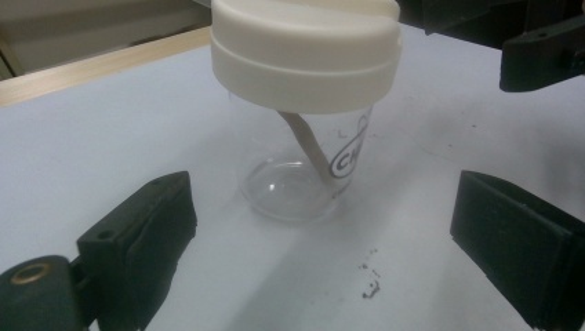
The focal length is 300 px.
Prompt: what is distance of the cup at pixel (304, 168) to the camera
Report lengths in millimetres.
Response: approx. 151 millimetres

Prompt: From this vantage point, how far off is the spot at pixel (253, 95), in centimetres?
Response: approx. 11.6 centimetres

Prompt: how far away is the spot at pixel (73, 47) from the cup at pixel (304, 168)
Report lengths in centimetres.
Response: approx. 146.9 centimetres

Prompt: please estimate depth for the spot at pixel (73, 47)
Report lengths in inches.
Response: approx. 47.6 inches

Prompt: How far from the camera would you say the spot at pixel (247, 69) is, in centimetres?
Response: approx. 11.1 centimetres

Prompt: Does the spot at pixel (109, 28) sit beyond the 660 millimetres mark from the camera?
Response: yes

